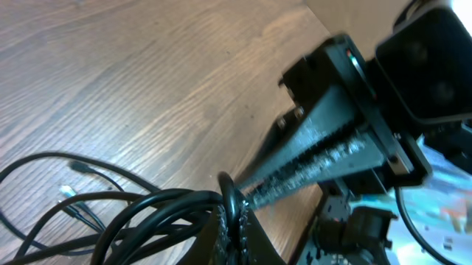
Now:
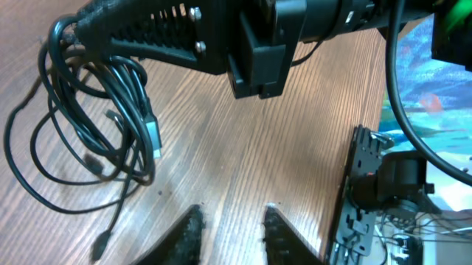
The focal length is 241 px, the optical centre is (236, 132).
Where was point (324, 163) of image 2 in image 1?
[299, 199]
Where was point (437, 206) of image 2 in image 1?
[389, 261]
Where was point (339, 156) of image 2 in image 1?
[313, 197]
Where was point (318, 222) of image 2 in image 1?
[281, 252]
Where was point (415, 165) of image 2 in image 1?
[380, 222]
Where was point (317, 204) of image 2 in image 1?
[284, 234]
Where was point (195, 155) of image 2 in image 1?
[190, 158]
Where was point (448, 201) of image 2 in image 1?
[400, 260]
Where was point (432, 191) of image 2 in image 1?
[389, 247]
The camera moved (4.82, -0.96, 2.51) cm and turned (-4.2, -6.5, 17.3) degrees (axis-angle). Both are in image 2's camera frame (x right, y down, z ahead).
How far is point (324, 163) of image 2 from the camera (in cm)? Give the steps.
In image 1: (299, 199)
Lens distortion: small
With the camera's turn undone = (299, 199) rotated by (4.2, 6.5, -17.3) degrees = (343, 157)
Shift in x = 343 - 324 = 19 px
Pixels from centre = 343 - 236 = 107 px
Depth = (focal length × move right - pixels from centre × move ahead) / shift = (241 × 4.82 - 107 × 2.51) / 19 = (1161.62 - 268.57) / 19 = 893.05 / 19 = 47.0 cm
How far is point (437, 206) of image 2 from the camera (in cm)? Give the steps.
In image 1: (389, 261)
Lens distortion: small
With the camera's turn undone = (389, 261) rotated by (4.2, 6.5, -17.3) degrees = (457, 192)
Shift in x = 457 - 437 = 20 px
Pixels from centre = 457 - 236 = 221 px
Depth = (focal length × move right - pixels from centre × move ahead) / shift = (241 × 4.82 - 221 × 2.51) / 20 = (1161.62 - 554.71) / 20 = 606.91 / 20 = 30.3 cm
